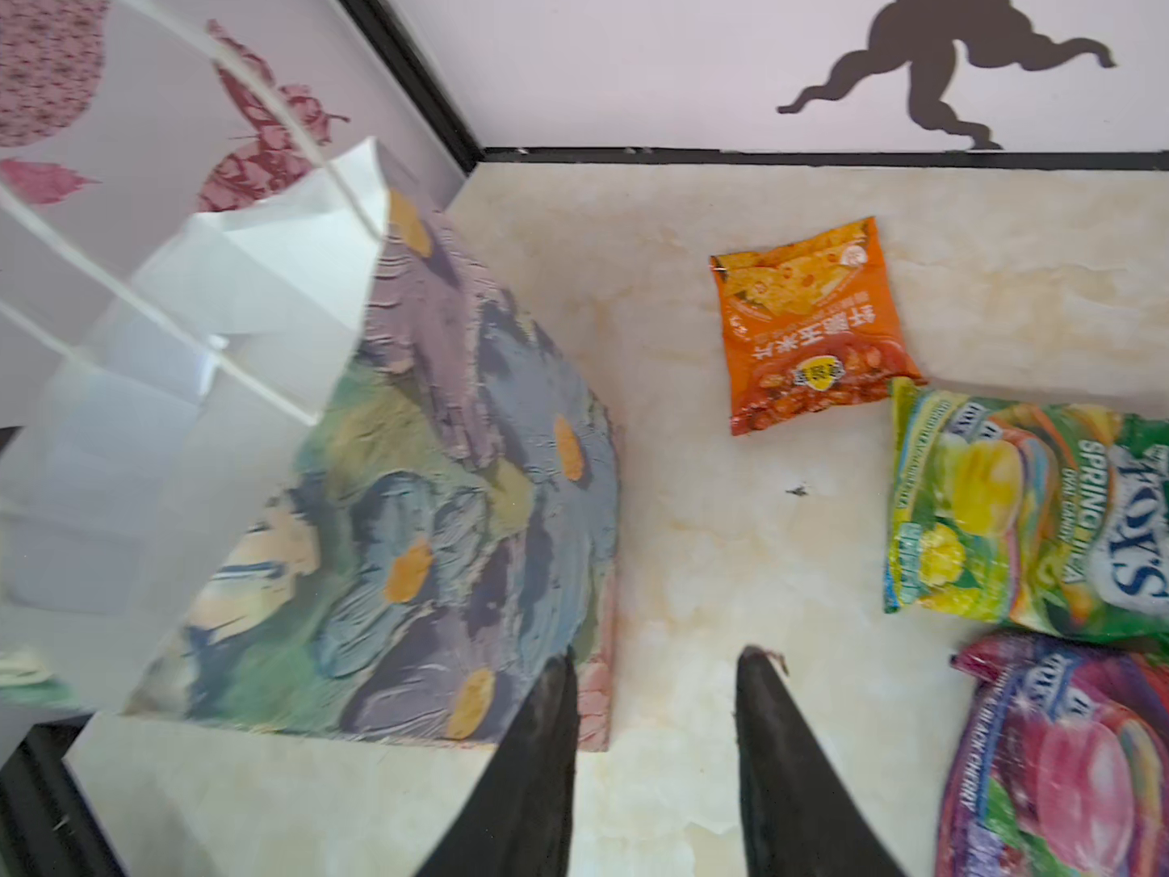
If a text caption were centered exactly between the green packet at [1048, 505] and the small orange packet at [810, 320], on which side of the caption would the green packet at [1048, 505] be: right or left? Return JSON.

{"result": "right"}

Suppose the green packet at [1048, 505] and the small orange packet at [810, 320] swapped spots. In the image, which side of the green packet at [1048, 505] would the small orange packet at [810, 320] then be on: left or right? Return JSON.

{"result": "right"}

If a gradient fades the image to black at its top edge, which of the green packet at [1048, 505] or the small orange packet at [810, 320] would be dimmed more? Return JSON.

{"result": "the small orange packet"}

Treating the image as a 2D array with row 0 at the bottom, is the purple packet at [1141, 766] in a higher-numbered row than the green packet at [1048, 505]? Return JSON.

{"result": "no"}

